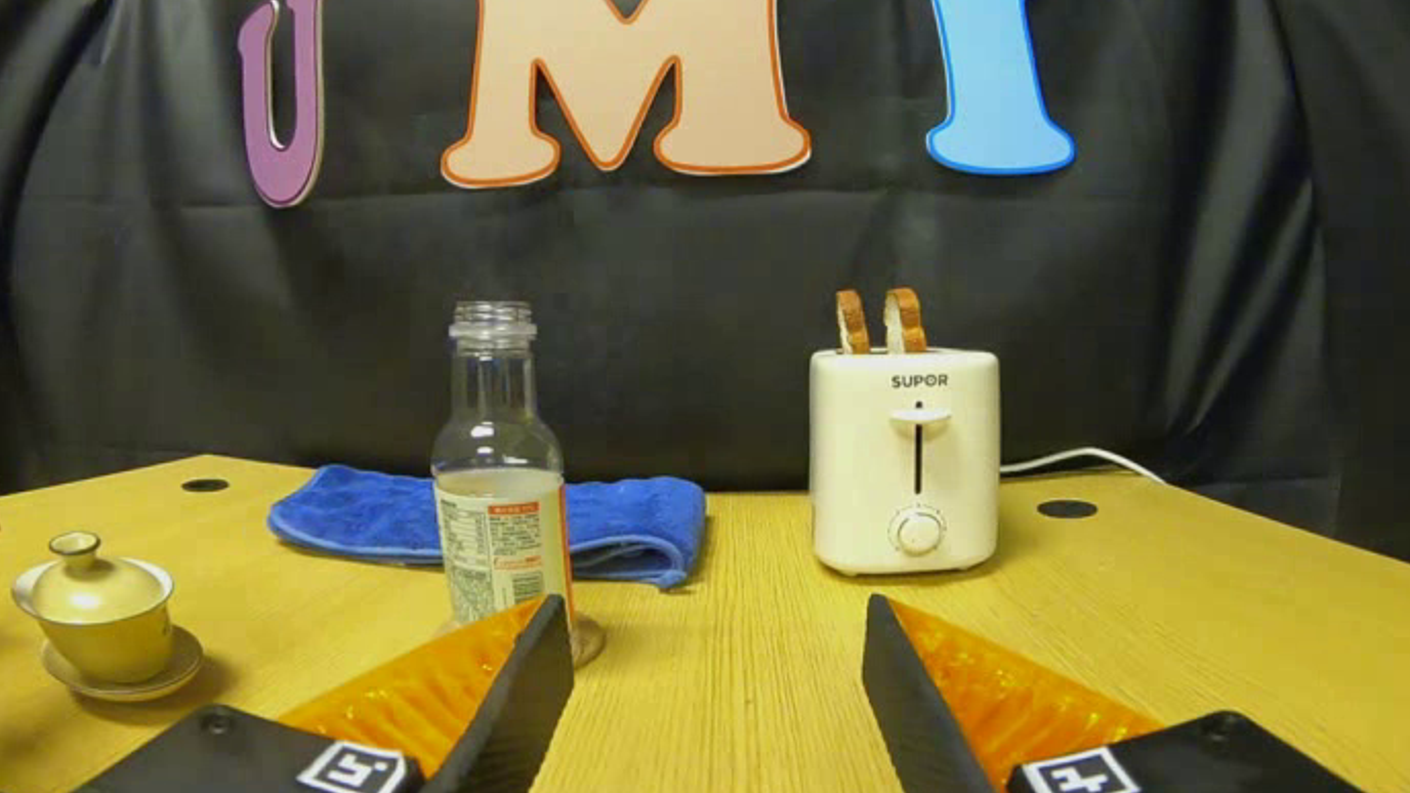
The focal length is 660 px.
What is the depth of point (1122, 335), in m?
0.61
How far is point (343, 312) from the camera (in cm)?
65.2
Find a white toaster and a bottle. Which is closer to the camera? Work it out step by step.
White toaster: at (906, 404), depth ≈ 39.2 cm
Bottle: at (496, 460), depth ≈ 26.3 cm
Depths: 26.3 < 39.2
Closer: bottle
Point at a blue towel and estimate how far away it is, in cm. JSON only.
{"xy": [359, 511], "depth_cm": 46.4}
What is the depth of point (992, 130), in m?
0.61
